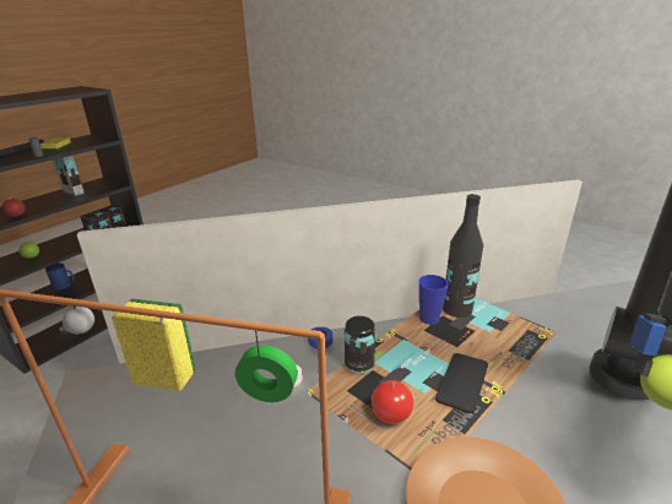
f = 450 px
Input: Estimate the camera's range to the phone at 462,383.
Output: 34.7 in
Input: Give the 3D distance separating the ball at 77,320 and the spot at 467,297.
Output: 32.6 in
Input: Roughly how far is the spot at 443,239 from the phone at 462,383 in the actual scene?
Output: 25.1 in
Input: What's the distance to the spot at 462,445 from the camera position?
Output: 29.1 in
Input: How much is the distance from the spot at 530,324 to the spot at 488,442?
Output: 16.2 in
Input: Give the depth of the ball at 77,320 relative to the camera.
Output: 19.8 in
